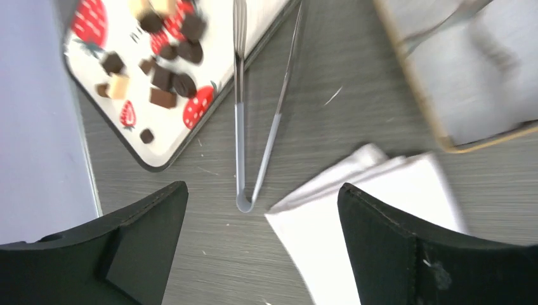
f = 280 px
(1) Relative to where the hand is now, is the white cloth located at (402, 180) left or right? Answer in JSON.
Solution: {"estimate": "right"}
(2) Relative to where the hand is now, is the chocolate located at (163, 98) left or right? Answer in JSON.
Solution: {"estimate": "left"}
(3) Relative to where the hand is now, is the strawberry tray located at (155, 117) left or right? Answer in JSON.
Solution: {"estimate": "left"}
(4) Robot self-check: advance 10 inches in gripper direction; still short of the chocolate located at (163, 98)? Answer in JSON.
Solution: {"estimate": false}
(5) Along the gripper's forward direction, how far do the fingertips have left to the strawberry tray (inches)? Answer in JSON.
Solution: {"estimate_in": 8.4}
